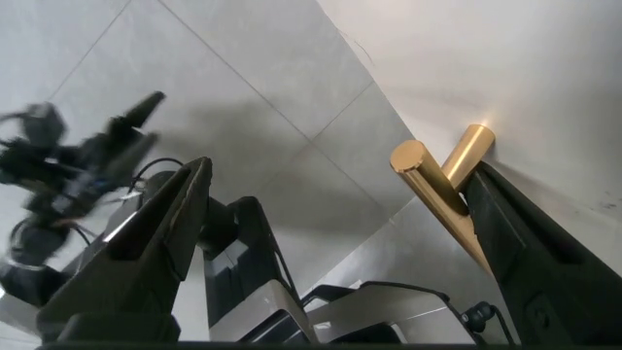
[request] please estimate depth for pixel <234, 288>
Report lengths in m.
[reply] 0.635
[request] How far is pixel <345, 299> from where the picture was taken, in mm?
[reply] 860
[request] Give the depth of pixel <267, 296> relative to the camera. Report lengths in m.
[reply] 0.553
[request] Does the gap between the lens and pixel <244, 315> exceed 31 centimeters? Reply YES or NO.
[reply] YES
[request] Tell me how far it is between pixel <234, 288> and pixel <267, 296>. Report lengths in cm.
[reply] 11.4
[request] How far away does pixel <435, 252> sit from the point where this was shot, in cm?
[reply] 79.2
